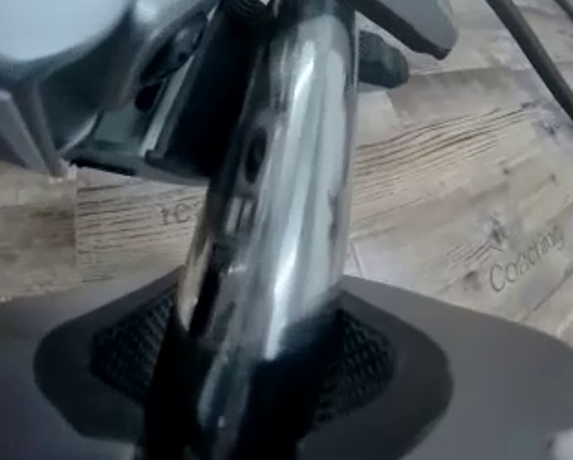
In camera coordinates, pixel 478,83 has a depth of 15 inches.
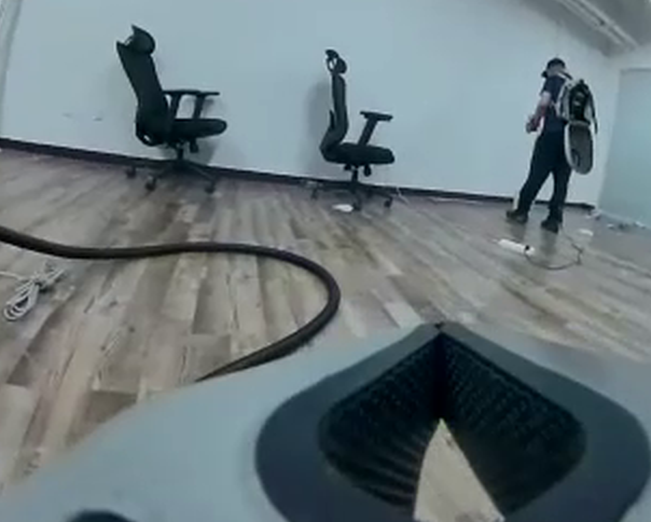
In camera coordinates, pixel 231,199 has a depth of 84 inches.
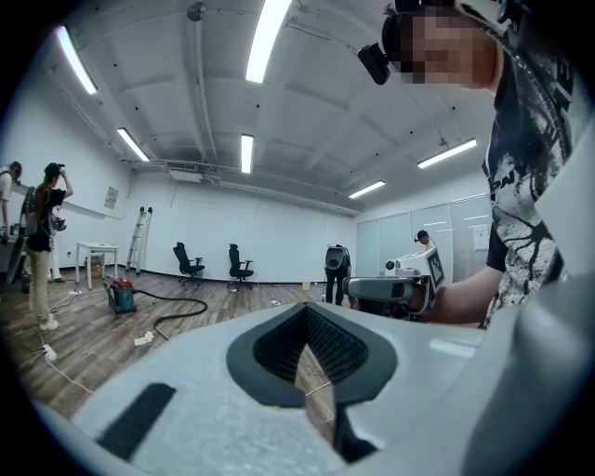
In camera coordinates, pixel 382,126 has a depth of 90 inches.
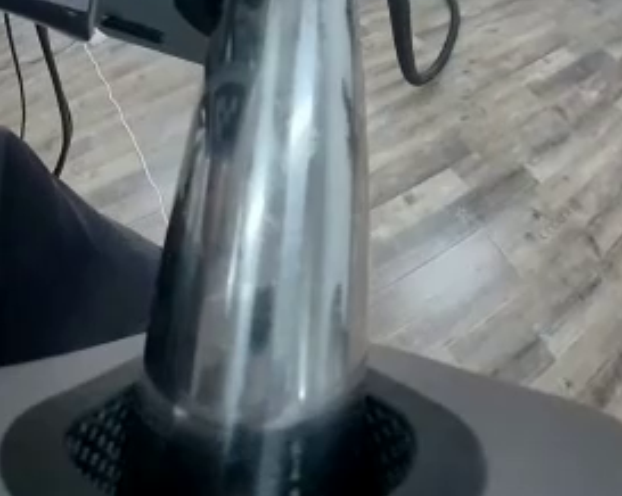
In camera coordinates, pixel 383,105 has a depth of 44 inches.
